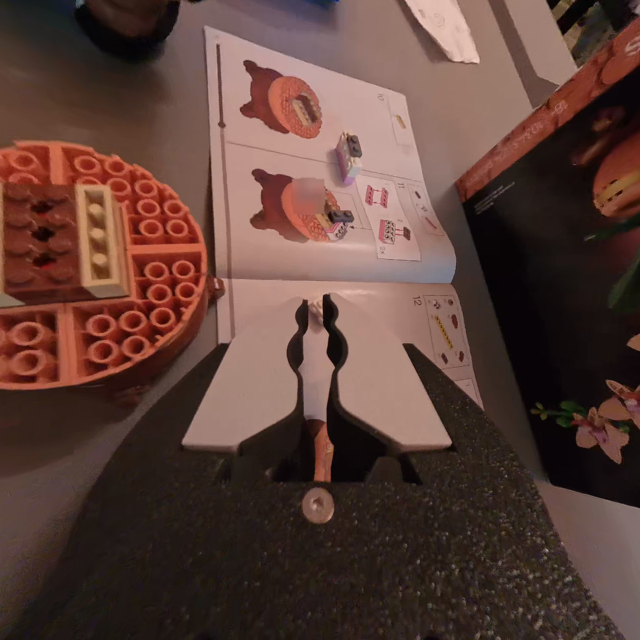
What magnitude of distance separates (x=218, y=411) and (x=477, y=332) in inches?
8.23

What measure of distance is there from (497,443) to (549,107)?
0.240 metres

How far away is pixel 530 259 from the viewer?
0.650 feet

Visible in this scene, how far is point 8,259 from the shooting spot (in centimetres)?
6.8

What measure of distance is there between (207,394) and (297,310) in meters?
0.050

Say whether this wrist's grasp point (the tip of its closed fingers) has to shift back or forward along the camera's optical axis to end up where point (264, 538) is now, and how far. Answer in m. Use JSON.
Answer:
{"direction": "back", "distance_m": 0.098}

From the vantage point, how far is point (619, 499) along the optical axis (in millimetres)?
161

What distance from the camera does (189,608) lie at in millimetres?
38

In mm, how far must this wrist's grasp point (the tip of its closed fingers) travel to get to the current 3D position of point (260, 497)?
103

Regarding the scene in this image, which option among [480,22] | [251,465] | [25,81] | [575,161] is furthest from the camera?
[480,22]

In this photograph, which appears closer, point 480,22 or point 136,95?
point 136,95

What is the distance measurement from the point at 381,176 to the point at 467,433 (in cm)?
21.2

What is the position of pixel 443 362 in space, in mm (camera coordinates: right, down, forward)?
(88, 31, 192)

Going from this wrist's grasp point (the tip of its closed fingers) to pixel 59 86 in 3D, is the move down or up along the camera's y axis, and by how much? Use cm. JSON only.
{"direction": "up", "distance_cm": 11.8}

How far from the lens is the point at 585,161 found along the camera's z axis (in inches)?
6.56

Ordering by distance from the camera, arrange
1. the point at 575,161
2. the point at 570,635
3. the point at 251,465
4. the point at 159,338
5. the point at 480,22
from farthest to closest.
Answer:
the point at 480,22, the point at 575,161, the point at 159,338, the point at 251,465, the point at 570,635

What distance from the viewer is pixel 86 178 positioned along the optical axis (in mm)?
89

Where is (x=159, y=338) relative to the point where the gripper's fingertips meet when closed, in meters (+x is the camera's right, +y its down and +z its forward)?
(-0.049, 0.016, -0.059)

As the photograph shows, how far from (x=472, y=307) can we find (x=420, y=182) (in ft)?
0.387

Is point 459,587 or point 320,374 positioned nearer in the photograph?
point 459,587

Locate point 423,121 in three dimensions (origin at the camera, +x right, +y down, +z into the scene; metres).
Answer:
(0.100, -0.193, 0.260)

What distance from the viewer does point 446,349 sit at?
0.643 feet

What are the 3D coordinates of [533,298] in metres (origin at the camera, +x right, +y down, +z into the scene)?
(0.157, -0.016, 0.198)

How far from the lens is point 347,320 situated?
4.17 inches

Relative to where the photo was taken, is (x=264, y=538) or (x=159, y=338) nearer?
(x=264, y=538)

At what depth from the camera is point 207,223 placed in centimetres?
15.7

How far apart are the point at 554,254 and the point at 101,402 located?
0.278 m
